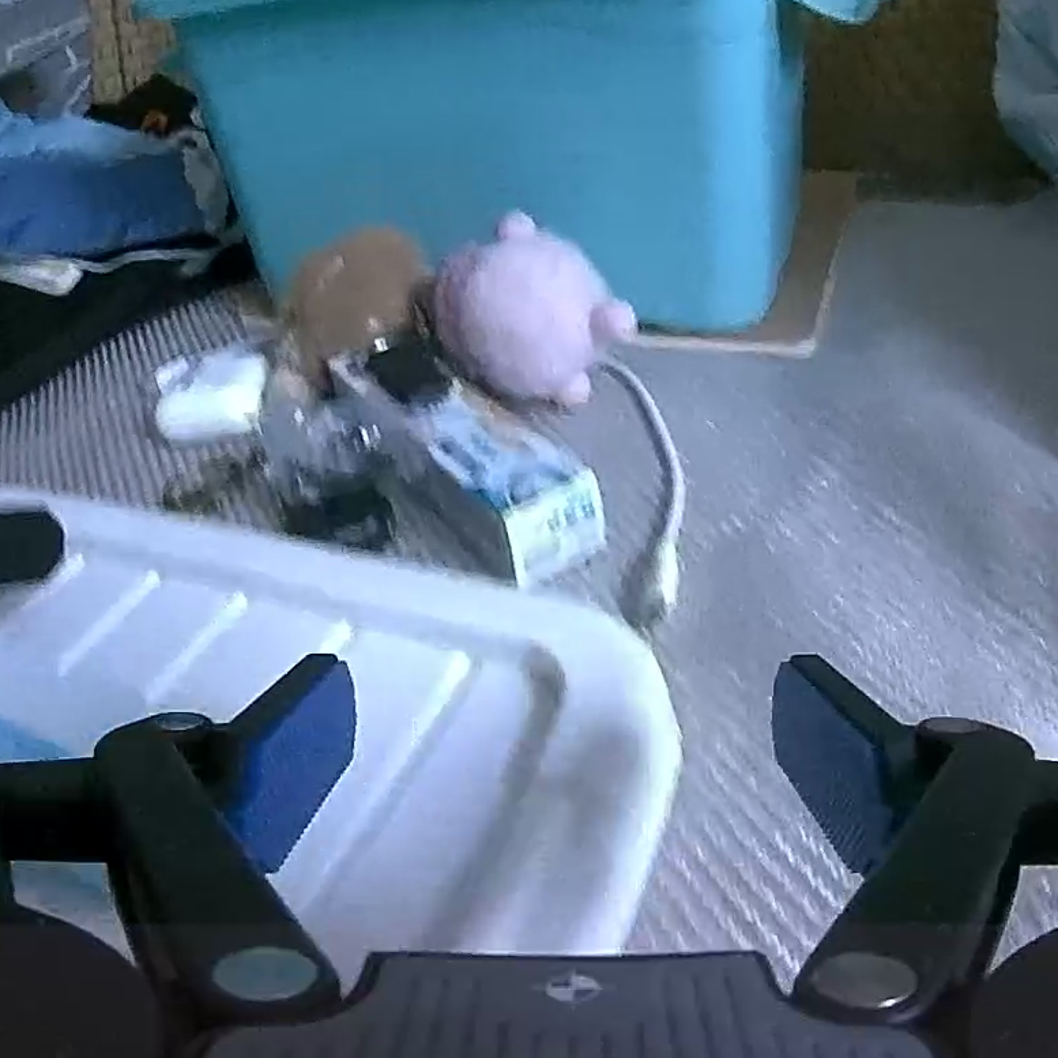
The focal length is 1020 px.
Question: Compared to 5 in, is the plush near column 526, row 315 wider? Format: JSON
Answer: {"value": false}

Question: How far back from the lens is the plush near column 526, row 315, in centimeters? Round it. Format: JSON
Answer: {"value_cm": 31}

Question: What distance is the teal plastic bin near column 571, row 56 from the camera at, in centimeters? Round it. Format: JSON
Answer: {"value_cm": 31}

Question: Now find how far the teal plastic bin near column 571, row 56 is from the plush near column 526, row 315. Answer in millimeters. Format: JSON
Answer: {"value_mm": 87}

